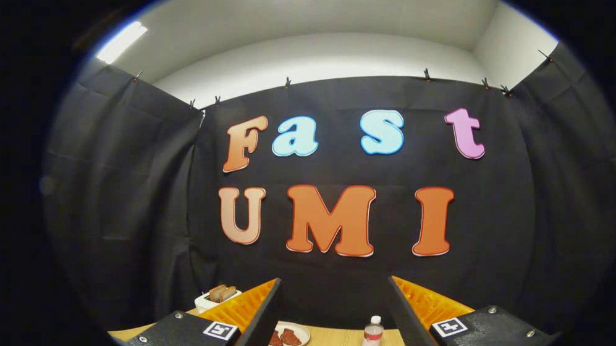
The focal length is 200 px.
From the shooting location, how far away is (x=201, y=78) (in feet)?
5.238

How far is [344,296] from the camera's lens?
24.46 inches

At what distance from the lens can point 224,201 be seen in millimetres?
946

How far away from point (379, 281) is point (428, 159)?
569mm

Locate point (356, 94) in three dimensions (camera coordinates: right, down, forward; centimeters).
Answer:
(21.8, -43.8, 88.5)

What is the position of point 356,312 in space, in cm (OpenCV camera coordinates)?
(17.1, 60.9, 58.0)

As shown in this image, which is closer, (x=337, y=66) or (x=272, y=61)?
(x=337, y=66)

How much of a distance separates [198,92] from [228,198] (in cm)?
125.2

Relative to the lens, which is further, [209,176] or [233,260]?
[209,176]

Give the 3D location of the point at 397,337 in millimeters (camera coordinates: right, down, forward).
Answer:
(301, 666, 428)

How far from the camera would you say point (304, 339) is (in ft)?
1.520

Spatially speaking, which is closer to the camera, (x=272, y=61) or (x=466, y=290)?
(x=466, y=290)

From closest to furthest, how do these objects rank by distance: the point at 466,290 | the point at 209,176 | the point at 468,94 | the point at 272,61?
1. the point at 466,290
2. the point at 468,94
3. the point at 209,176
4. the point at 272,61

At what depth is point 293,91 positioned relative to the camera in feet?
3.355

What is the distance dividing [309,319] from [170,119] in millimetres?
1437

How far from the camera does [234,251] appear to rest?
851 mm

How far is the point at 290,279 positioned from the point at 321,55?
1.481 m

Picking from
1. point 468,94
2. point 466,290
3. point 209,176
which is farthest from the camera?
point 209,176

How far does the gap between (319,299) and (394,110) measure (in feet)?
3.170

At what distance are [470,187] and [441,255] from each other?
1.062ft

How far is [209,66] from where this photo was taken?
165.4 centimetres

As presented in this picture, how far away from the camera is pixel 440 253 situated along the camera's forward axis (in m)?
0.560

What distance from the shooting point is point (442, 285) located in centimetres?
50.9
